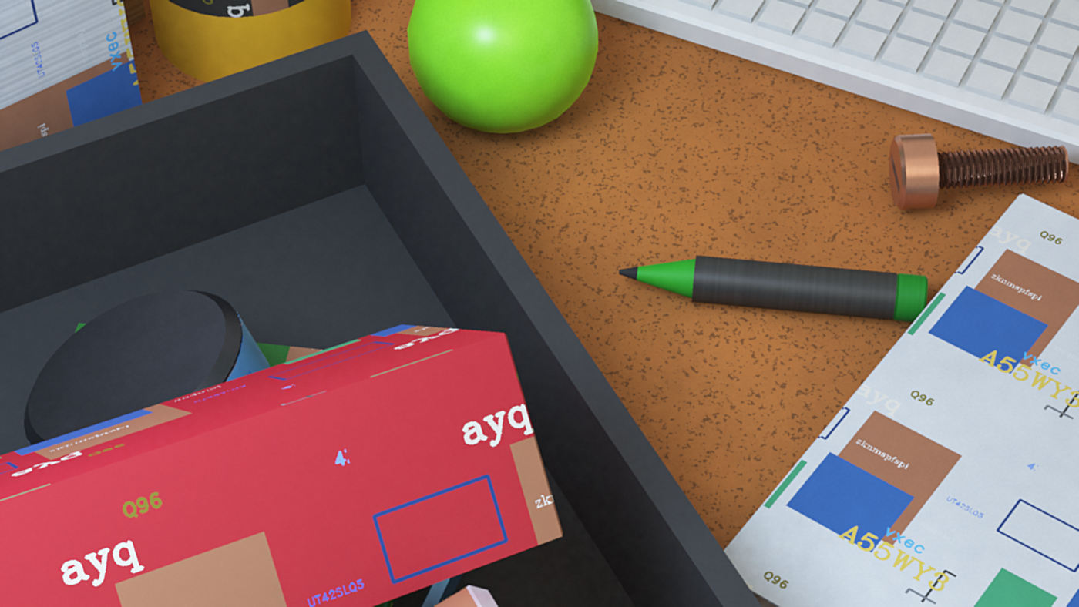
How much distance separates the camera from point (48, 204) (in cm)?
88.8

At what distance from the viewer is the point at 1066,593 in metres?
0.800

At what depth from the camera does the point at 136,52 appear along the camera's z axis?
1022mm

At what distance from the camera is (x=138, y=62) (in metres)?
1.018

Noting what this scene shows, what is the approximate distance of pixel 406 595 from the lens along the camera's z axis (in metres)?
0.822

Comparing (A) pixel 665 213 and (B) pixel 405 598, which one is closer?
(B) pixel 405 598

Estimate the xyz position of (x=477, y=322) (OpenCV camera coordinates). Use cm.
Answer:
(-2.4, 0.7, 87.7)

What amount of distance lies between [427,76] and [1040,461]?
0.296 m

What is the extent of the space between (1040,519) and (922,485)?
0.043 metres

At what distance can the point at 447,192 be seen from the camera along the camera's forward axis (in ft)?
2.808

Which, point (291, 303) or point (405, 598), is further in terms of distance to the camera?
point (291, 303)

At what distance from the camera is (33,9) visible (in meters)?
0.877

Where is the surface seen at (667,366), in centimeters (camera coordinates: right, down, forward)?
(5.0, 2.4, 89.6)

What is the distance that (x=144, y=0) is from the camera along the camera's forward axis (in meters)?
1.046

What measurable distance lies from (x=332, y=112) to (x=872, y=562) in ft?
0.933

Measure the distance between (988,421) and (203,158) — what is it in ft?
1.048
